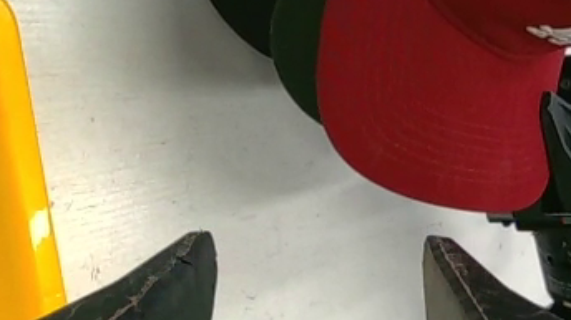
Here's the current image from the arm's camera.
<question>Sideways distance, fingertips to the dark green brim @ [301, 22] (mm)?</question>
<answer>13 mm left</answer>
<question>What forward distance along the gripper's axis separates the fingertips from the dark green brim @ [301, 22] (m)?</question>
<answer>0.149 m</answer>
